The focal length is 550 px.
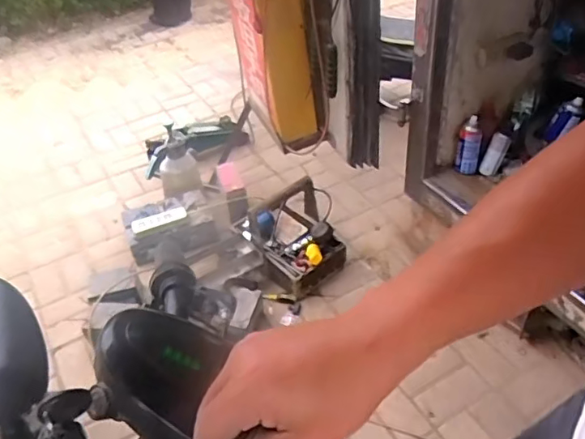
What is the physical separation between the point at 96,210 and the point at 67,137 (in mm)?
542

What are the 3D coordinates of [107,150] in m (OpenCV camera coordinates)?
(-0.773, -0.289, 2.280)

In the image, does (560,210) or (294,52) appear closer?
(560,210)

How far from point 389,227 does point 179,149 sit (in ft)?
2.512

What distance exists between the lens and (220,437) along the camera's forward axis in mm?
288

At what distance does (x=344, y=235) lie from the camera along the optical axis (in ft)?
5.998

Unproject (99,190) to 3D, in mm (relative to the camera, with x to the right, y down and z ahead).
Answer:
(-745, -111, 2106)

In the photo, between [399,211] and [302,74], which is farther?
[399,211]

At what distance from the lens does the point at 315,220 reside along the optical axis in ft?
5.728

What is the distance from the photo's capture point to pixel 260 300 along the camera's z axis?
162.2 cm

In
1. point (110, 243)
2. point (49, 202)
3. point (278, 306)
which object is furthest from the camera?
point (49, 202)

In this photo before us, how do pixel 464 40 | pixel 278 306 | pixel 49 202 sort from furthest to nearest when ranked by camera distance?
pixel 49 202
pixel 278 306
pixel 464 40

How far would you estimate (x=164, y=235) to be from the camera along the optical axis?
1.781 metres

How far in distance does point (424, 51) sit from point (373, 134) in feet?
0.965

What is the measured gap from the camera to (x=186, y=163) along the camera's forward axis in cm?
191.7

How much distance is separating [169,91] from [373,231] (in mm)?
1357

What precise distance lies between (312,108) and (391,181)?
0.514 m

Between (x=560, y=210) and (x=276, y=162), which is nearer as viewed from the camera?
(x=560, y=210)

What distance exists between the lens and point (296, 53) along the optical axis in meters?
1.470

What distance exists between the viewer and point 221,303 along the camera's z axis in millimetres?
541

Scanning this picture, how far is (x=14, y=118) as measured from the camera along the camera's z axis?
8.272 ft

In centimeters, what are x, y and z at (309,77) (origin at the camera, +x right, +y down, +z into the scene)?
(4.7, -39.9, 153.3)

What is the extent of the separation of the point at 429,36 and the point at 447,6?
0.082 meters
